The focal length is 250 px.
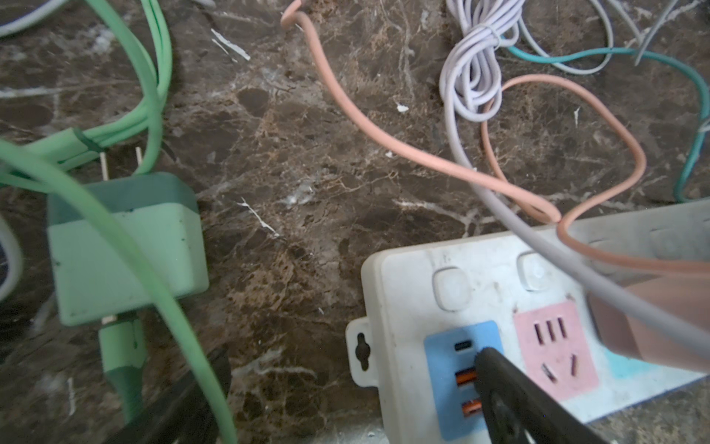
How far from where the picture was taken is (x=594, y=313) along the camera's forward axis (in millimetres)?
110

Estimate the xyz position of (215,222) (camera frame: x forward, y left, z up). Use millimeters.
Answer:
(118, 65, -1)

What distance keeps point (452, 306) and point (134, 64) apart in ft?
0.60

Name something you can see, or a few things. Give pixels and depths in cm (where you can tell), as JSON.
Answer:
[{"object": "table", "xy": [307, 173], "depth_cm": 13.2}, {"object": "pink socket", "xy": [555, 346], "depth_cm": 10.5}, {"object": "pink charger", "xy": [670, 348]}, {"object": "long power strip", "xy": [403, 276], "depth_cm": 9.8}, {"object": "pink cable", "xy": [389, 143]}, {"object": "green cable", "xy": [149, 77]}]

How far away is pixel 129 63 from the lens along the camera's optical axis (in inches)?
4.98

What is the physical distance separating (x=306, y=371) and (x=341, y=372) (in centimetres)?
1.6

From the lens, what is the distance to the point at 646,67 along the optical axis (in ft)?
0.68

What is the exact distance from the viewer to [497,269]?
10.7 cm

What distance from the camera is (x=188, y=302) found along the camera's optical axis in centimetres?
10.9

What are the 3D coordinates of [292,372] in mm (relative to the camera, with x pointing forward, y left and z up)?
(111, 26, -63)

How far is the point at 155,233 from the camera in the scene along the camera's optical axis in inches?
3.54

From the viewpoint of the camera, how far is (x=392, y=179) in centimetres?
14.0

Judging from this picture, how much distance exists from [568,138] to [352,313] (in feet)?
0.61

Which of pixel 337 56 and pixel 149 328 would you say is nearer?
pixel 149 328

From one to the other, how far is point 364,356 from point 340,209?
0.07m

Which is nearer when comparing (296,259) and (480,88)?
(296,259)

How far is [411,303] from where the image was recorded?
3.81 inches

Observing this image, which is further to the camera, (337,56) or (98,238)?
(337,56)
